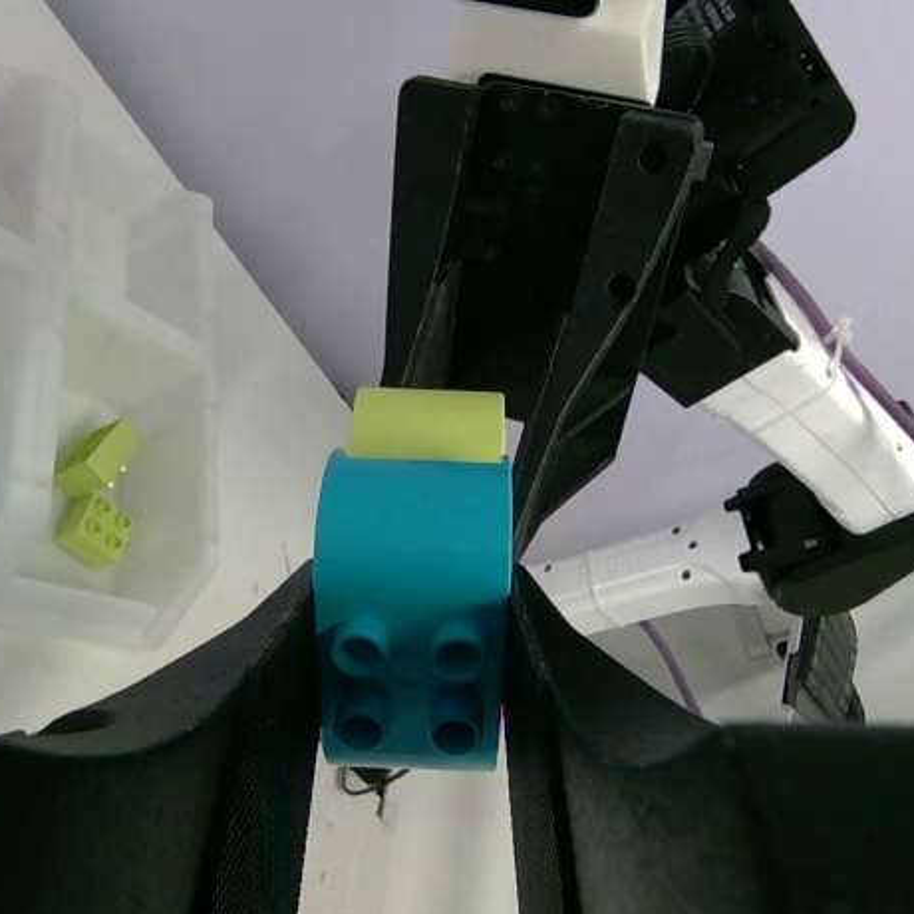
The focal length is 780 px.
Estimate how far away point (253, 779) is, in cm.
8.3
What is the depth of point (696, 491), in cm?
90.1
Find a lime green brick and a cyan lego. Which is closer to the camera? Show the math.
Lime green brick: at (98, 527), depth ≈ 45.7 cm
Cyan lego: at (412, 565), depth ≈ 12.1 cm
Depths: 12.1 < 45.7
Closer to the camera: cyan lego
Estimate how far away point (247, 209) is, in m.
0.719
